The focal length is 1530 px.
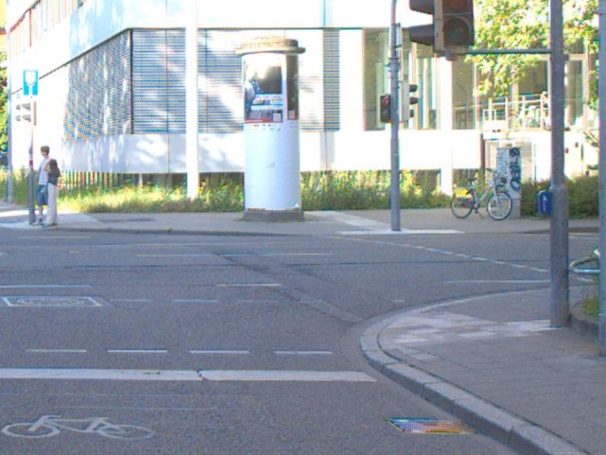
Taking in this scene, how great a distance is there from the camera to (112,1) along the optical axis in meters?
49.2

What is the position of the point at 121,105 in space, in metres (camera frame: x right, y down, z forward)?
(-5.82, -3.73, 48.88)

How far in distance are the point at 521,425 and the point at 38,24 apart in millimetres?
68493

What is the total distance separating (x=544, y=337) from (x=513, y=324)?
117 centimetres

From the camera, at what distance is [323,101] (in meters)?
48.4

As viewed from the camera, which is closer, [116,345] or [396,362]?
[396,362]

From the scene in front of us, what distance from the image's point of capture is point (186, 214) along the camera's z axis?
38676 mm

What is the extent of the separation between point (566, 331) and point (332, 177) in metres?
27.7

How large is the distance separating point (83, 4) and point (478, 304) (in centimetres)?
4423

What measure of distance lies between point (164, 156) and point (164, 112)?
1.33 m

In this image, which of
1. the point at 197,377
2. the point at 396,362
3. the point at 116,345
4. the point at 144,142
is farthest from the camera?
the point at 144,142

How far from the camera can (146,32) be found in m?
46.8

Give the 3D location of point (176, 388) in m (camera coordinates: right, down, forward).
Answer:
(-0.88, 1.07, 10.67)

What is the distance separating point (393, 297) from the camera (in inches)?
691

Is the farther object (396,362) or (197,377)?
(396,362)

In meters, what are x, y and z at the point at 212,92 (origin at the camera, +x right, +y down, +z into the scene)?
(-2.81, -4.00, 47.39)

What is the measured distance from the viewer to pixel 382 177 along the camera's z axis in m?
42.1

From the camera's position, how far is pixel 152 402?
9996mm

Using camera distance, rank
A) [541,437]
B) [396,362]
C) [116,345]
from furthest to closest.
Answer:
[116,345]
[396,362]
[541,437]

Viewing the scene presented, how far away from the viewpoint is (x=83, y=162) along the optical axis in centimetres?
5779

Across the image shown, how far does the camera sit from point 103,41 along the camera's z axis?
171 ft

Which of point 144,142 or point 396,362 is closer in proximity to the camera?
point 396,362

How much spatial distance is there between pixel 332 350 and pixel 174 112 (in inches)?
1363
